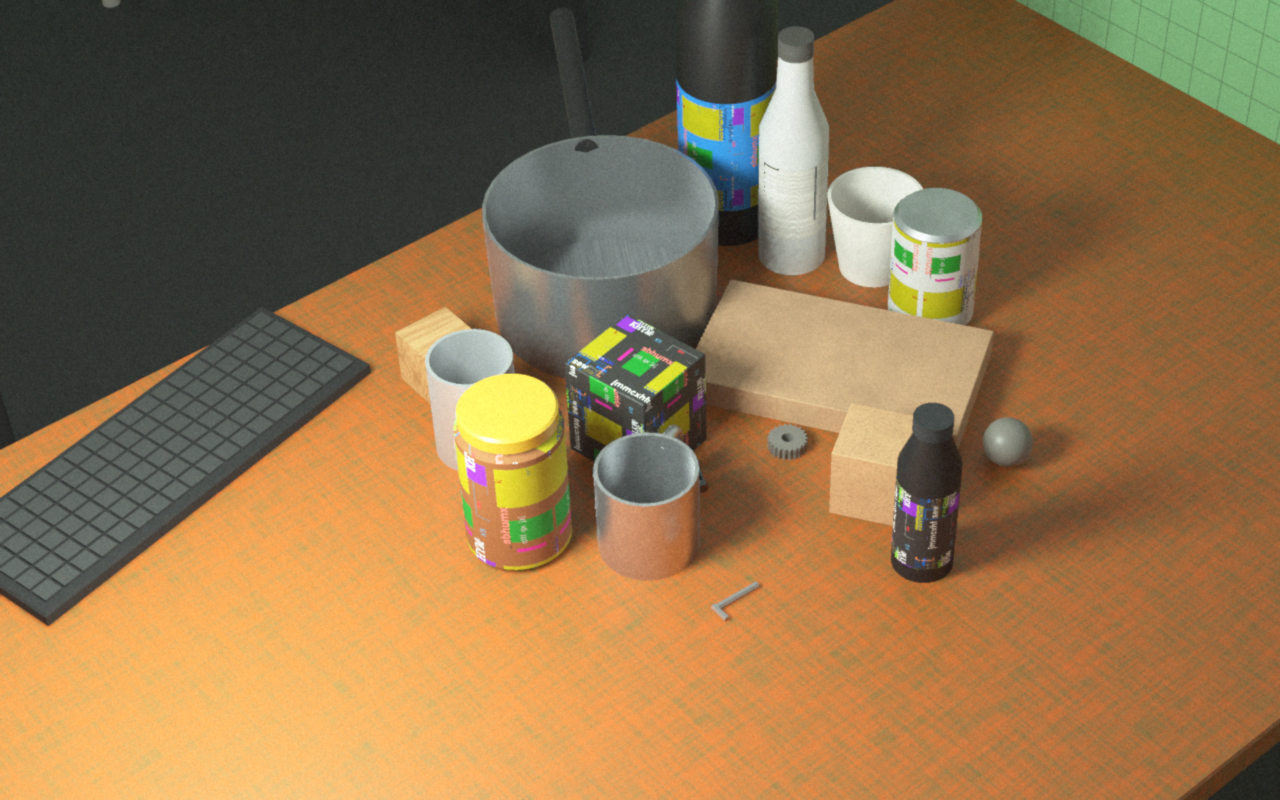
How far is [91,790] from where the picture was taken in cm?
154.3

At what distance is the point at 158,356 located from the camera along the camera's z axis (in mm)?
2859

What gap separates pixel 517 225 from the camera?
1925 millimetres

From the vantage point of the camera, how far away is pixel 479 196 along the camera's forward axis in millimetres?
3094

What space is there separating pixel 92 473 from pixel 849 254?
669 millimetres

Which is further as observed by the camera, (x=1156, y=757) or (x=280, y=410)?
(x=280, y=410)

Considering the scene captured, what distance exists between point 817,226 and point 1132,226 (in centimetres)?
29.8

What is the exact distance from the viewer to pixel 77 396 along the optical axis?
110.46 inches

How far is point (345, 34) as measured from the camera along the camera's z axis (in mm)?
3416

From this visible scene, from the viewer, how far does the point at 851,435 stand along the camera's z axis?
169.3cm

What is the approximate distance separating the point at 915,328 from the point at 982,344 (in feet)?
0.192

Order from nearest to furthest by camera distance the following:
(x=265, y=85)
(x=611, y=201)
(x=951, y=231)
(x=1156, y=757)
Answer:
(x=1156, y=757), (x=951, y=231), (x=611, y=201), (x=265, y=85)

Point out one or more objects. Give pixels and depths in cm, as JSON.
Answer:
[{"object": "gear", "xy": [787, 442], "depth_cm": 176.9}, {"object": "hex key", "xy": [731, 599], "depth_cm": 165.3}]

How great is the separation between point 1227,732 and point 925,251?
48.0 cm

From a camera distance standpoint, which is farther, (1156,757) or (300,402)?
(300,402)

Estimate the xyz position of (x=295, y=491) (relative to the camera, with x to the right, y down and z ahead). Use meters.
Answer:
(-0.278, 0.074, 1.760)

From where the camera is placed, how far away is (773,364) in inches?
71.51

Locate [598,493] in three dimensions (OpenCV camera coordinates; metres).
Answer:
(-0.031, 0.071, 1.645)
